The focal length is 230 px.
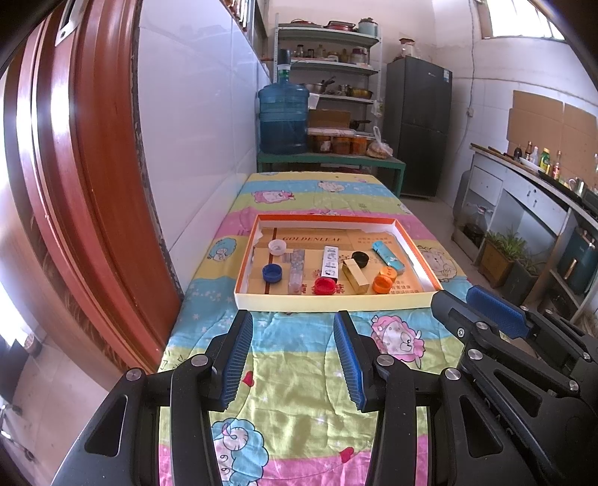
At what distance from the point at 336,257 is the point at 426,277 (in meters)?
0.158

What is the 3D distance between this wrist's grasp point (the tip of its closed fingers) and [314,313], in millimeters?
179

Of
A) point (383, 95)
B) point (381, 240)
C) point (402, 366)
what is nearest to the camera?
point (402, 366)

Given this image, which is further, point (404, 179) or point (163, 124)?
point (404, 179)

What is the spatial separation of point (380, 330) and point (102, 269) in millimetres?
336

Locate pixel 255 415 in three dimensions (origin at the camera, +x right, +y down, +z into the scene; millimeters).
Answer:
(-40, 159, 189)

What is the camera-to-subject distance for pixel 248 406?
0.197 m

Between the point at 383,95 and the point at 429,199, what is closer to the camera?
the point at 383,95

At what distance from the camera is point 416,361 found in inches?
9.25

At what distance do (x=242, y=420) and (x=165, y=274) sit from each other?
0.203 meters

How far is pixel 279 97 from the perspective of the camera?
94.7cm

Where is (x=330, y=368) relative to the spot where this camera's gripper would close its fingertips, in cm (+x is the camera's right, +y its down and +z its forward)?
(4.1, 9.2, 10.7)

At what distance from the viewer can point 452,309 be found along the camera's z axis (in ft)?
0.354

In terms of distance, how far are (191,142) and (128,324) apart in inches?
11.57

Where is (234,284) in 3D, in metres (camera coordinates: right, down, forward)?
(-0.092, 0.042, 0.340)

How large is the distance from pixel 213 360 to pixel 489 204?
1.752 metres

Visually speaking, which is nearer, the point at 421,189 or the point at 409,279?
the point at 409,279

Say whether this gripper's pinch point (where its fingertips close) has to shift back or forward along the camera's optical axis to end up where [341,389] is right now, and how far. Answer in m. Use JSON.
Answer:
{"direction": "forward", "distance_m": 0.084}

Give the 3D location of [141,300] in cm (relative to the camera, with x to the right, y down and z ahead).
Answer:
(-17.7, 5.1, 22.0)

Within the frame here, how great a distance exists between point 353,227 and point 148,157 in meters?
0.401

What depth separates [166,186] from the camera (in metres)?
0.264

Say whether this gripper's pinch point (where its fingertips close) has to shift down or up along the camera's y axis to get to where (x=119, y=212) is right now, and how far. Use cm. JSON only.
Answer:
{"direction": "up", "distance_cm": 7.8}

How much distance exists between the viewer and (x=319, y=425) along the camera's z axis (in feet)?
0.599

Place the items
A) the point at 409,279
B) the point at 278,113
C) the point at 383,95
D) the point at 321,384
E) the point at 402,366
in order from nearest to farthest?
the point at 402,366, the point at 321,384, the point at 409,279, the point at 278,113, the point at 383,95

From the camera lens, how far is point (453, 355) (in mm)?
234

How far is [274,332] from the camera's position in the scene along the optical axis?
27.5cm

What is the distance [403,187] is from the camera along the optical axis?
6.865ft
